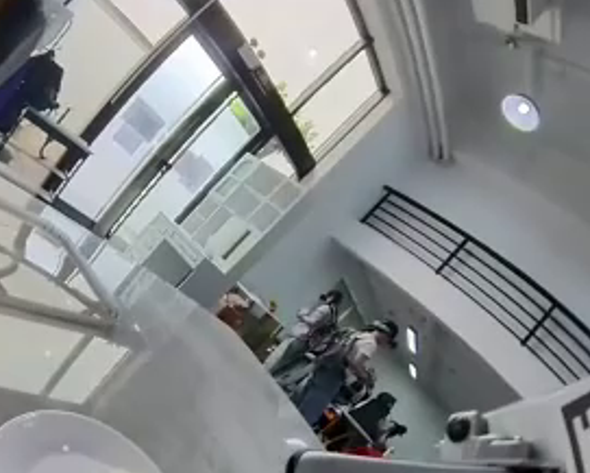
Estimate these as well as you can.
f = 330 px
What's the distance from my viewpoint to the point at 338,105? around 5.07 metres
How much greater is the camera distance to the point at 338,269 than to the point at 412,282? around 1.39 metres
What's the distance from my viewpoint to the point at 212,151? around 3.94 metres
